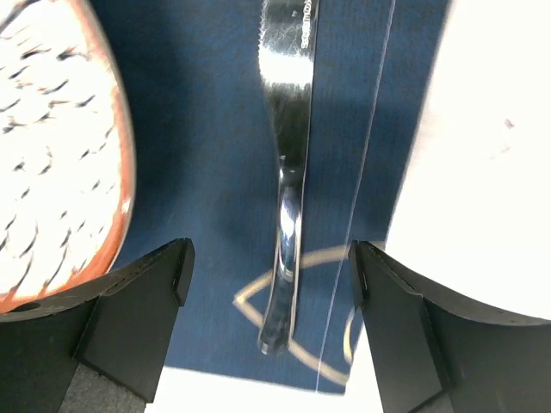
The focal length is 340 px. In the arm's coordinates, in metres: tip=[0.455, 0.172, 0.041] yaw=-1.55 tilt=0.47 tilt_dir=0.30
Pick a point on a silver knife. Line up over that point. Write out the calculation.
Silver knife: pixel (289, 163)
Spot straight below the gripper: (277, 225)
Offset right in the image: about 0.007 m
Offset up in the image: about 0.032 m
Image right, in the arm's axes = (cos(yaw), sin(yaw)) = (cos(-1.55), sin(-1.55)) = (0.021, -1.000)
Image up, in the arm's axes = (-sin(yaw), cos(yaw)) = (1.000, 0.021)
Move = offset right * image right + offset up * image up = 0.007 * (0.021, -1.000) + 0.032 * (1.000, 0.021) = (0.032, -0.006) m
Target = tip + move = (0.455, 0.172) + (0.032, -0.006) = (0.487, 0.166) m
Distance to move = sqrt(0.032^2 + (-0.006)^2) = 0.033 m
Lined up before the move (within 0.02 m)? 0.033 >= 0.02, so no
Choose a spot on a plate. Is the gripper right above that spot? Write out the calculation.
Plate: pixel (52, 146)
Spot straight below the gripper: (277, 225)
Offset right in the image: about -0.104 m
Offset up in the image: about 0.038 m
Image right, in the arm's axes = (cos(yaw), sin(yaw)) = (cos(-1.55), sin(-1.55)) = (0.021, -1.000)
Image up, in the arm's axes = (-sin(yaw), cos(yaw)) = (1.000, 0.021)
Move = offset right * image right + offset up * image up = -0.104 * (0.021, -1.000) + 0.038 * (1.000, 0.021) = (0.036, 0.105) m
Target = tip + move = (0.455, 0.172) + (0.036, 0.105) = (0.491, 0.277) m
Distance to move = sqrt(0.036^2 + 0.105^2) = 0.111 m
Lined up (within 0.02 m)? 0.111 >= 0.02, so no
